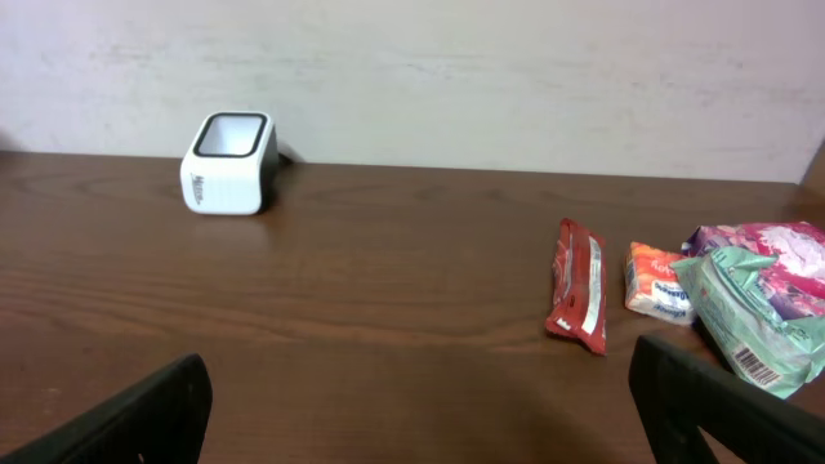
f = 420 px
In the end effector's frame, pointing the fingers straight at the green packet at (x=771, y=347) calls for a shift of 24 cm right and 11 cm down.
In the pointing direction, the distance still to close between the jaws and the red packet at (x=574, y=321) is 19 cm.
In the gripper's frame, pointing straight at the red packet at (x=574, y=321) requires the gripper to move down.
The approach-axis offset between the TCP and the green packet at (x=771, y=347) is 14 cm.
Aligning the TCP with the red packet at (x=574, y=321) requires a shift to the right.
